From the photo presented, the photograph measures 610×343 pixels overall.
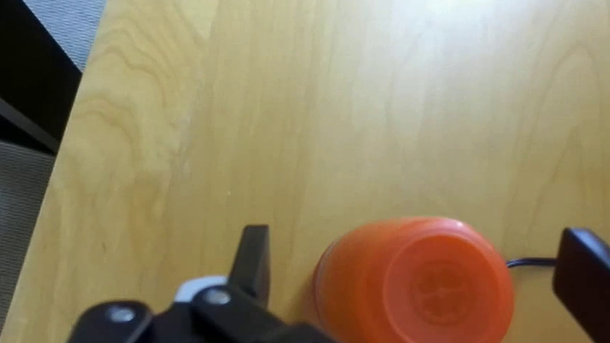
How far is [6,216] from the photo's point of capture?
1.018 metres

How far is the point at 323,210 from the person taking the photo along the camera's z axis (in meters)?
0.312

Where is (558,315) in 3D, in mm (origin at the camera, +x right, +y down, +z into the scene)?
(149, 85, 308)

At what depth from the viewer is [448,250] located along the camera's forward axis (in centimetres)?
19.1

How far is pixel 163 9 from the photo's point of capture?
1.086ft

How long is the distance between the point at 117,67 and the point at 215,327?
25.4 centimetres

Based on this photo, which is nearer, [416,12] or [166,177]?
[166,177]

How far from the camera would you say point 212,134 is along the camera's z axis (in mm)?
317

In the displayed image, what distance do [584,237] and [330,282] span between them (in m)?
0.120

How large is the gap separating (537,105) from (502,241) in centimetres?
9.1

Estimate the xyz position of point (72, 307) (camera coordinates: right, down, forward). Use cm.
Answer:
(-12.7, 7.5, 29.1)

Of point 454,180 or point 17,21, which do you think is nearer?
point 454,180

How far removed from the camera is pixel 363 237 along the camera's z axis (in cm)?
23.0

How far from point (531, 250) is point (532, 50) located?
0.128m

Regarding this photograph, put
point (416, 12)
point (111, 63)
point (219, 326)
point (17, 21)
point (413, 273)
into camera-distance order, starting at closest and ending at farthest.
point (219, 326), point (413, 273), point (111, 63), point (416, 12), point (17, 21)

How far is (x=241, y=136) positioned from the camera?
318 millimetres

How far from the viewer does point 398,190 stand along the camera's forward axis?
318 millimetres
